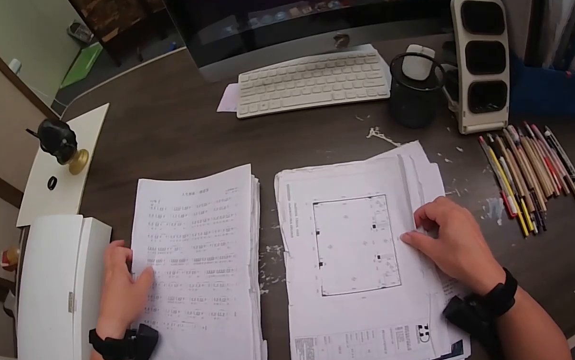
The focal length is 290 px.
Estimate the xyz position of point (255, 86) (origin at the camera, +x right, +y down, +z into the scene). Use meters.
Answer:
(-0.061, -0.181, 0.548)

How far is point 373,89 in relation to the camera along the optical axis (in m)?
0.492

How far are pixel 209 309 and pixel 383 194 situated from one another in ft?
0.955

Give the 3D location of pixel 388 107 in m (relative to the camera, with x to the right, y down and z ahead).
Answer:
(0.178, -0.127, 0.485)

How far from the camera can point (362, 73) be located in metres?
0.506

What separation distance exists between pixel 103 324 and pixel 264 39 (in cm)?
70.3

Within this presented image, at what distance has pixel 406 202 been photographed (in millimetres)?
389

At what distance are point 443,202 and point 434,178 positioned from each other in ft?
0.219

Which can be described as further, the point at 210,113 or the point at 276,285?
the point at 210,113

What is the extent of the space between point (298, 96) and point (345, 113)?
9.2 centimetres

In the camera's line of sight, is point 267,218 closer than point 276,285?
No

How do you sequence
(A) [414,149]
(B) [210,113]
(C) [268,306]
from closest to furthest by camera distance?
(C) [268,306] → (A) [414,149] → (B) [210,113]

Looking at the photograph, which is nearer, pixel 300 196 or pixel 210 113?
pixel 300 196

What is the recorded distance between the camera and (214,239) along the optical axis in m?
0.402

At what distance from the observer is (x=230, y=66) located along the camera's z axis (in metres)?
0.484

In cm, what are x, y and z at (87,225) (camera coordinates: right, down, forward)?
(-34.9, 7.9, 42.2)

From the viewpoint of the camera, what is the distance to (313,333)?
33.0 cm

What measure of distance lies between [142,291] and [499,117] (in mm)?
631

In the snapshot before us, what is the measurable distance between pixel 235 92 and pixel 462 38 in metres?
0.434

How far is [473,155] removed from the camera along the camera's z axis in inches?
16.39

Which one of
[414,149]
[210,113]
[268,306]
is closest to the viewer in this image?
[268,306]

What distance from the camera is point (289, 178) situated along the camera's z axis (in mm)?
431

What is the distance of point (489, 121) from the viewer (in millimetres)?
405
